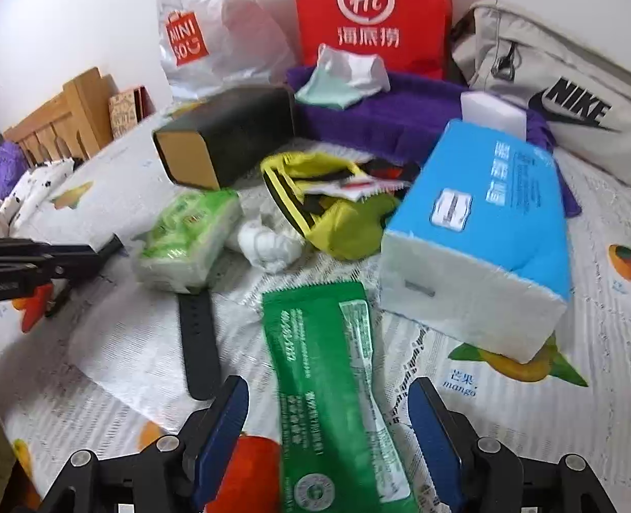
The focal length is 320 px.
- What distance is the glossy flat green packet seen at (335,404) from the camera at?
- about 5 inches
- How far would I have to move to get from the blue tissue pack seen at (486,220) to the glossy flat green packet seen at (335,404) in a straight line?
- about 4 inches
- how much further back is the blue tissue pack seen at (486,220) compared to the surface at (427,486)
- about 1 inch
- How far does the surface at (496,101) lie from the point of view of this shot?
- about 10 inches
